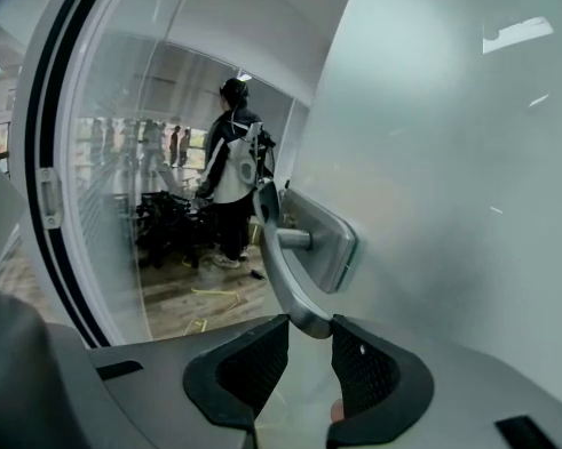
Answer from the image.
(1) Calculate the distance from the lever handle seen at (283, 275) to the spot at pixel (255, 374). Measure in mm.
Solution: Approximately 59 millimetres.
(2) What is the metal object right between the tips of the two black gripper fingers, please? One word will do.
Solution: Handle
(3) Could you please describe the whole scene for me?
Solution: A gripper with two black, textured fingers is reaching towards a metal handle on a frosted door that stands open. Through the opening, a person in dark trousers and a black and white top stands on a wood-look floor marked with yellow tape. Some dark equipment sits on the floor nearby, and more figures can be seen in the background.
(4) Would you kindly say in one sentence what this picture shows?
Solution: A two-fingered gripper is at the handle of a frosted door, with a person standing in the room beyond.
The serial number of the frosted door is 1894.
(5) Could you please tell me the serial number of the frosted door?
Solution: 1894
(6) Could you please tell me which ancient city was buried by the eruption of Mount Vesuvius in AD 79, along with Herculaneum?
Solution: Pompeii
